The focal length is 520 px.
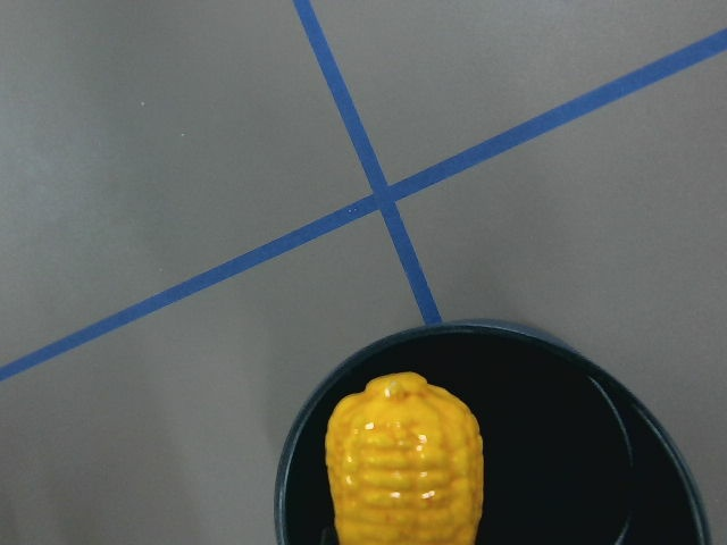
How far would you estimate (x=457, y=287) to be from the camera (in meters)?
0.302

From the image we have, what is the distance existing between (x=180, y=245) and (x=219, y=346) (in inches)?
2.91

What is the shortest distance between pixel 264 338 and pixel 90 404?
0.486 feet

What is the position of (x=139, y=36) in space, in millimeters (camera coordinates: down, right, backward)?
(-163, -156, -363)

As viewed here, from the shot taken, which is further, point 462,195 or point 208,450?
point 208,450

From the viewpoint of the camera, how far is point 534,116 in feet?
0.949

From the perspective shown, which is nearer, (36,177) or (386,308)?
(386,308)

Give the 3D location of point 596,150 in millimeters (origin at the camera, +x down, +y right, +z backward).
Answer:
(-64, 125, -280)

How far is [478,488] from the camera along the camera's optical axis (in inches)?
6.31

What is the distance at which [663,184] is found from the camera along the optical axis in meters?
0.271

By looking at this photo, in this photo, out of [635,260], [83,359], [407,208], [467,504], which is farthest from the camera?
[83,359]

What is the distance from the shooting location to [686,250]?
26.9 centimetres

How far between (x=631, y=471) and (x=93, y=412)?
0.348m

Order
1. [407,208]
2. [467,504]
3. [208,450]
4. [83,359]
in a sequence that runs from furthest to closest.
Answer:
[83,359] → [208,450] → [407,208] → [467,504]

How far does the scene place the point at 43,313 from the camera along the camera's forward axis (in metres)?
0.388

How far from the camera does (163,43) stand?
1.174 feet

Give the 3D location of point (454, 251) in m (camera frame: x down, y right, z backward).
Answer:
(-0.011, 0.053, -0.302)

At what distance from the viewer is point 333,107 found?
12.73 inches

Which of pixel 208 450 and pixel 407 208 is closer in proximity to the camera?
pixel 407 208

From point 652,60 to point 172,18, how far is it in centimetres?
30.0

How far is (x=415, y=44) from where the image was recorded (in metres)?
0.308

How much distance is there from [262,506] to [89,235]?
8.87 inches

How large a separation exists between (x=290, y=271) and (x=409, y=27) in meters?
0.164
